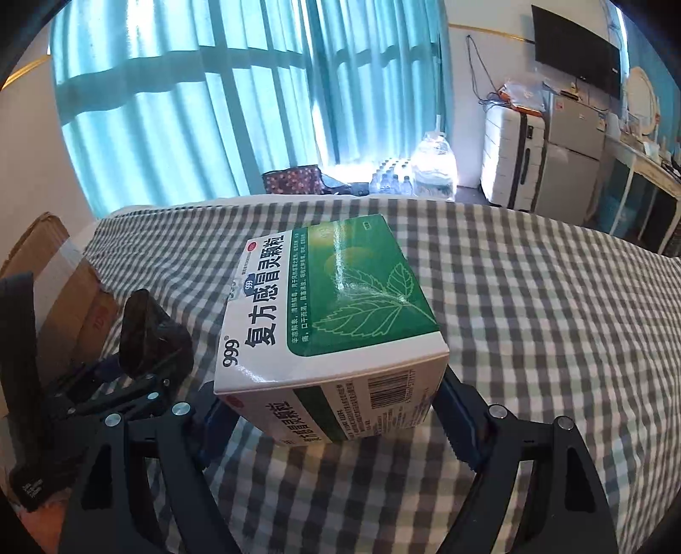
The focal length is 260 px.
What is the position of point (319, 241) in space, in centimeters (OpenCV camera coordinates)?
(-0.9, -2.0, 11.8)

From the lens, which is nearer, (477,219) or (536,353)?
(536,353)

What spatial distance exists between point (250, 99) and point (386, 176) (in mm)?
831

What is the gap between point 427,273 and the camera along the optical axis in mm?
192

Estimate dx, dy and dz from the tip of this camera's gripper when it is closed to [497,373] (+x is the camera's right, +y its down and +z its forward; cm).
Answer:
(9.5, 1.7, 0.4)

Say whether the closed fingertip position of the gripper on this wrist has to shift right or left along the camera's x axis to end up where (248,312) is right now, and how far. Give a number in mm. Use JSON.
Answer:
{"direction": "left", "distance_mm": 35}

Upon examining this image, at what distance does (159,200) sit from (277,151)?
34.68 inches

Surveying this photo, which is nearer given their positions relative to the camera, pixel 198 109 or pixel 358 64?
pixel 198 109

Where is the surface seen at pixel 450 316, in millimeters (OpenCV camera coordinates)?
(75, 21, 166)

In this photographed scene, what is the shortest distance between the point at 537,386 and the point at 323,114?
193.3cm

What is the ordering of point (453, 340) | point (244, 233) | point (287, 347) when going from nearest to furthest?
point (287, 347), point (453, 340), point (244, 233)

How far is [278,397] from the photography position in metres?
0.077

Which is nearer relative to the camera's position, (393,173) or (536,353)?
(536,353)

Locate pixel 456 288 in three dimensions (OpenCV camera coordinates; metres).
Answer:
(0.085, 0.002, 0.180)

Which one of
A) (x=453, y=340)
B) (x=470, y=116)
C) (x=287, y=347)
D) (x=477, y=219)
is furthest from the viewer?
(x=470, y=116)

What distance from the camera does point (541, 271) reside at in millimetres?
175

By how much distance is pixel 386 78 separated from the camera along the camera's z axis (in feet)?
4.286

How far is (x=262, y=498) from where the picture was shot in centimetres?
10.3

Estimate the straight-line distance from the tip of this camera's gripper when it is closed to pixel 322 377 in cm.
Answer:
5.8

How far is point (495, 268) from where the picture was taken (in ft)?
0.607

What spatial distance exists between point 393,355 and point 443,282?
0.130 metres

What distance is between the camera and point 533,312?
0.504 feet

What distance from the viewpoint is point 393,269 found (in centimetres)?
9.9

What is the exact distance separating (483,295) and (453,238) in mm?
60

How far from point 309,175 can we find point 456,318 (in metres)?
1.487

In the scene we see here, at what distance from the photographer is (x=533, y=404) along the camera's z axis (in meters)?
0.114

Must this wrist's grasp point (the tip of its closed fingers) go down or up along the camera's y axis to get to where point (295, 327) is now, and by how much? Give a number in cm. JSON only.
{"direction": "up", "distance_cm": 2.3}
